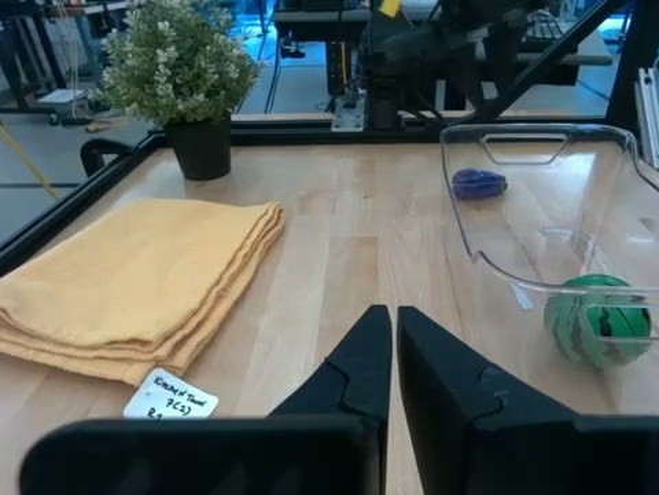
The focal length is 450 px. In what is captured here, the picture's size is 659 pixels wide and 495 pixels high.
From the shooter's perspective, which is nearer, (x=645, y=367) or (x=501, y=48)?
(x=645, y=367)

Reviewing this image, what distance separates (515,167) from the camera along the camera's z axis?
587mm

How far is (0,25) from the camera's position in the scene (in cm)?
357.6

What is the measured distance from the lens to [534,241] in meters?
0.430

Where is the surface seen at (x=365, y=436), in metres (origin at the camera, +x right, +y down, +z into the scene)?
(0.003, 0.016, 0.037)

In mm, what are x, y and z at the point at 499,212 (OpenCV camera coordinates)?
(188, -39, 483)

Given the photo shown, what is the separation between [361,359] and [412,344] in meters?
0.015

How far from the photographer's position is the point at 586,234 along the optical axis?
1.424 feet

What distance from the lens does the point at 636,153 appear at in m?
0.588

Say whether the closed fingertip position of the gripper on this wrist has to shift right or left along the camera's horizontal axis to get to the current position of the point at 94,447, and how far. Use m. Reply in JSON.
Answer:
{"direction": "left", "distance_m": 0.035}

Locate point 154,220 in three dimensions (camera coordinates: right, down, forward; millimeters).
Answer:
(-181, -28, 472)

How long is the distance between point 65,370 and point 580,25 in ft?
2.335

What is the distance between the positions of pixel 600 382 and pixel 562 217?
23.2 centimetres

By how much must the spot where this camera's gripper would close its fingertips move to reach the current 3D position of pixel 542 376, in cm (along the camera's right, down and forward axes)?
(12.8, 6.7, 18.2)

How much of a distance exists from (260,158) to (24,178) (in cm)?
268.1

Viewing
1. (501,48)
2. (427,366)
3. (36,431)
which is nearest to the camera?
(427,366)

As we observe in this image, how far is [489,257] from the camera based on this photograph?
1.353 feet

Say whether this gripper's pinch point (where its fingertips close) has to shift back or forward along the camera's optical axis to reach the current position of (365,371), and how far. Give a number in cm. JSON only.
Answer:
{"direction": "back", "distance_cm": 3.8}

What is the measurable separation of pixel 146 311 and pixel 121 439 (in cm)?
32.7

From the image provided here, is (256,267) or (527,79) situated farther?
(527,79)

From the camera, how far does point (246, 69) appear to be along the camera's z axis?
1.743 ft

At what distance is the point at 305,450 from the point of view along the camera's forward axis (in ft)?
0.117

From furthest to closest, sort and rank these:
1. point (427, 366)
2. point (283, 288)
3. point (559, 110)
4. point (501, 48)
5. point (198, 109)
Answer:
1. point (559, 110)
2. point (198, 109)
3. point (501, 48)
4. point (283, 288)
5. point (427, 366)

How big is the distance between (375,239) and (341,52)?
0.824m

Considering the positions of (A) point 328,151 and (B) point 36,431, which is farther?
(A) point 328,151

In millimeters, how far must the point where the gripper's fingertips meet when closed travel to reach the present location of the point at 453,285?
286

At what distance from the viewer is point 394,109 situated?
671 mm
